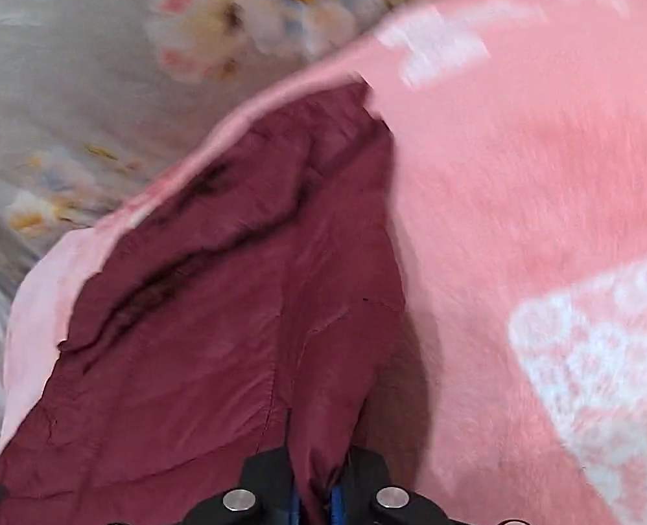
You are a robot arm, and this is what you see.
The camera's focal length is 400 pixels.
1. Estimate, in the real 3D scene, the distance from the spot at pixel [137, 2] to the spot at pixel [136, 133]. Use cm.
25.2 centimetres
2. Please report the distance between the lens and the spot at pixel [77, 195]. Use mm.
726 millimetres
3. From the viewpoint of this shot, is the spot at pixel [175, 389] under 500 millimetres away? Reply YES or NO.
YES
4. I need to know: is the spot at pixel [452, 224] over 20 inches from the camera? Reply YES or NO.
NO
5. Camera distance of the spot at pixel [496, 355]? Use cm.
14.4 centimetres
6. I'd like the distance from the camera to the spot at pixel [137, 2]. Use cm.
47.2 centimetres
